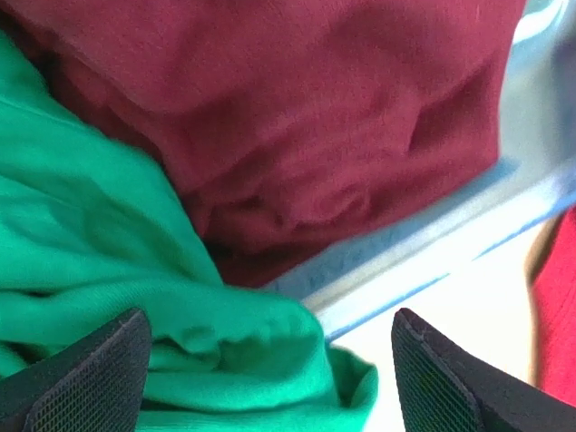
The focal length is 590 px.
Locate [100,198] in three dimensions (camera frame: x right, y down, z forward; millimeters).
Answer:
(-52, -5, 164)

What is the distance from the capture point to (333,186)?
7.46 inches

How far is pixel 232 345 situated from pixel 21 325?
0.060 meters

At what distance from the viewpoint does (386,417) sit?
0.304 meters

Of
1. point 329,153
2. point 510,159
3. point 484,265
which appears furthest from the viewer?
point 484,265

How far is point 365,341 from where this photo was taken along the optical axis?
292 millimetres

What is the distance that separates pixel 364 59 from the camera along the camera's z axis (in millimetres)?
160

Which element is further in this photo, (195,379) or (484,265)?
(484,265)

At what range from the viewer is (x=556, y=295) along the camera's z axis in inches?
11.51

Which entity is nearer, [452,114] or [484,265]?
[452,114]

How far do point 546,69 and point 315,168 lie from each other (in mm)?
144

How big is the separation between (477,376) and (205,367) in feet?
0.314

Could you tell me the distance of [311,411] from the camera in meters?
0.181

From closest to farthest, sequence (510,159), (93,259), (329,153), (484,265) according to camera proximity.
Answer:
(93,259) < (329,153) < (510,159) < (484,265)

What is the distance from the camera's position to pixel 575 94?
24.6cm

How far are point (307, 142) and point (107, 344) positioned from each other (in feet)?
0.280

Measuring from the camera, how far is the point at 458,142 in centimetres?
19.3

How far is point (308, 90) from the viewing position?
16.2 centimetres

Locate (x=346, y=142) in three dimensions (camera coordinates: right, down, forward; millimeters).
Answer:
(17, -22, 178)

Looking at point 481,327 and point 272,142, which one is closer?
point 272,142

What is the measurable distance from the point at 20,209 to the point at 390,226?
123 millimetres

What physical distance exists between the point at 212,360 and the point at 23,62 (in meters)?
0.095

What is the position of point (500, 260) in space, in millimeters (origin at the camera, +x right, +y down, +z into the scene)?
(104, 22, 287)
